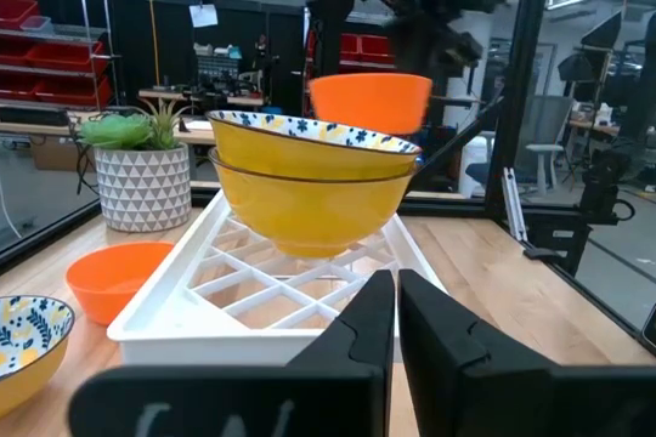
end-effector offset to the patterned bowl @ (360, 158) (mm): left: 11, then up: 22, then forward: 79
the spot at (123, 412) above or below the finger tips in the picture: below
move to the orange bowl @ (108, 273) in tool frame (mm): left: 291, then down: 145, then forward: 289
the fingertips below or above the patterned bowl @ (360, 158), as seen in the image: below
